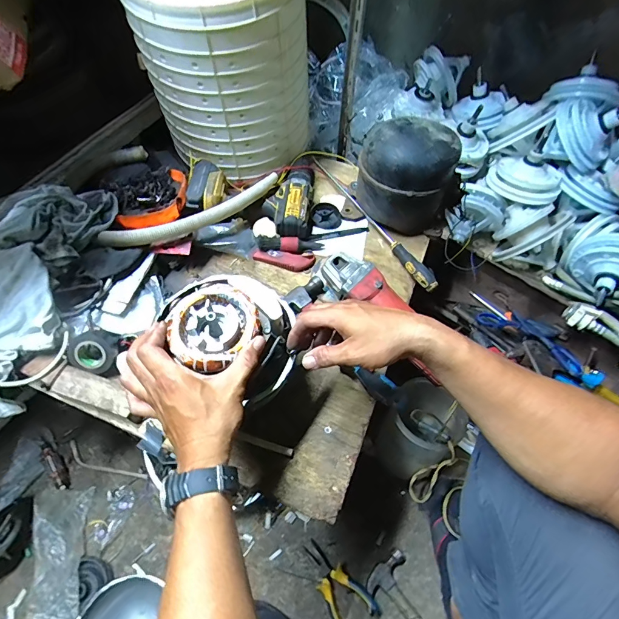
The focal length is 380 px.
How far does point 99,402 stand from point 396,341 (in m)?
0.40

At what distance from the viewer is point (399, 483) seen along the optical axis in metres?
0.79

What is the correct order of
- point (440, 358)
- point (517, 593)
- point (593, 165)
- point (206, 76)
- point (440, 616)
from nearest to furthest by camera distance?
1. point (440, 358)
2. point (517, 593)
3. point (206, 76)
4. point (440, 616)
5. point (593, 165)

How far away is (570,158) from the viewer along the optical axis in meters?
0.77

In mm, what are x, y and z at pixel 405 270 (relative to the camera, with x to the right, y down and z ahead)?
(170, -70, 675)

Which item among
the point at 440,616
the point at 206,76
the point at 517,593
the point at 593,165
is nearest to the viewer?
the point at 517,593

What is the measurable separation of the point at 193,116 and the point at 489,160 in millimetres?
646

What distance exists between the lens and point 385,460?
799 mm

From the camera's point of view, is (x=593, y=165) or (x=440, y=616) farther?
(x=593, y=165)

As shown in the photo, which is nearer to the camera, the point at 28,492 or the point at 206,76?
the point at 206,76

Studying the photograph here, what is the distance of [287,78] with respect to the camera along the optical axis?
2.124 ft

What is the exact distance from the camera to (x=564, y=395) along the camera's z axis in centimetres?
36.1

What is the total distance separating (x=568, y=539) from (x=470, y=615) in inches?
11.79

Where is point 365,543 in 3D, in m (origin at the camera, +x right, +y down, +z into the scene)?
(0.108, 0.457, 0.742)

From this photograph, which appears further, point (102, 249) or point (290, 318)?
point (102, 249)

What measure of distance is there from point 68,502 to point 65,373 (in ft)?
1.26

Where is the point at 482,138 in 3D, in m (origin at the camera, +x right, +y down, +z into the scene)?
(0.383, -0.377, 0.840)

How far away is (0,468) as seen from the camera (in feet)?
2.62

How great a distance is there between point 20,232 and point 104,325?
0.17m

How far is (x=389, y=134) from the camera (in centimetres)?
59.4

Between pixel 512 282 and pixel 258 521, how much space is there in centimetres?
72.0

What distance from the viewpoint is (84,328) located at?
1.856 feet

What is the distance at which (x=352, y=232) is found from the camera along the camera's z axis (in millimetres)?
711
